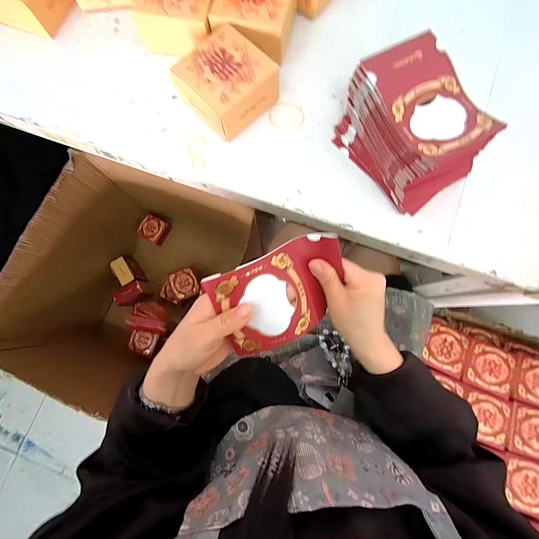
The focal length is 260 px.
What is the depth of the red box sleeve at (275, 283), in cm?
26.0
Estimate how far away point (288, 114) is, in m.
0.36
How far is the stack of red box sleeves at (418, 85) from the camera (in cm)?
31.9
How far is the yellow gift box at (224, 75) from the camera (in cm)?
34.6
